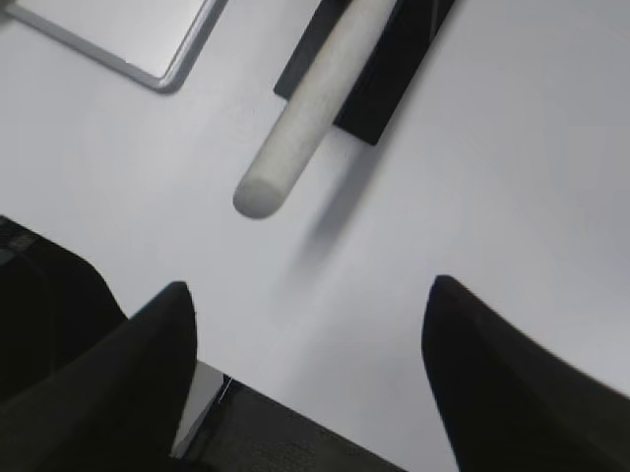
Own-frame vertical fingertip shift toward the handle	Up
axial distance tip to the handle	8 cm
